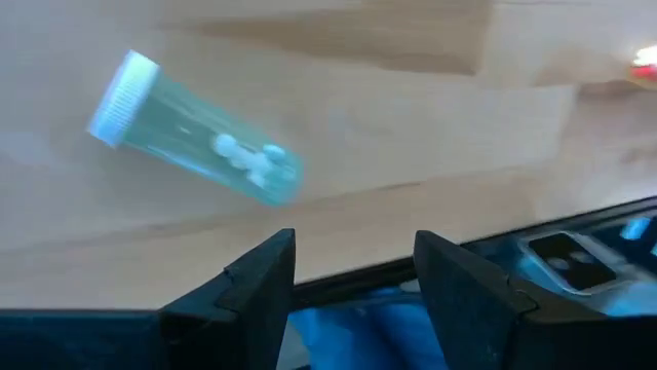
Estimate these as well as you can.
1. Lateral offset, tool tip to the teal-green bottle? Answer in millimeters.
73 left
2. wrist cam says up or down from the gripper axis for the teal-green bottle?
up
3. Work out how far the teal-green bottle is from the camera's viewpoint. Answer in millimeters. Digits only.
115
